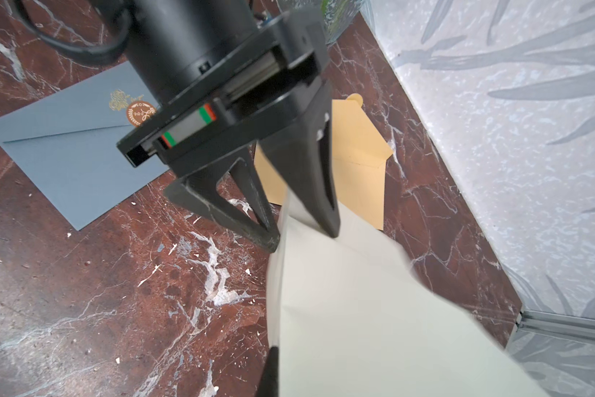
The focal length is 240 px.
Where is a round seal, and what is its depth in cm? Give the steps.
Pixel: (140, 111)
Edge pixels: (128, 119), (149, 103)
Size in the image = sqrt((149 - 128)^2 + (119 - 103)^2) = 26 px
Real size: about 2.7 cm
Depth = focal length * real size / size in the image = 240 * 2.7 / 26 = 24.9 cm
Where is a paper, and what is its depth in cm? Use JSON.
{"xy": [362, 151], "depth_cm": 38.7}
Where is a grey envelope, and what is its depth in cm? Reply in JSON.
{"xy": [60, 135], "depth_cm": 23.3}
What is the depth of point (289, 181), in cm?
10.8
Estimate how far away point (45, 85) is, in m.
0.234
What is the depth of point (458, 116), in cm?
45.1
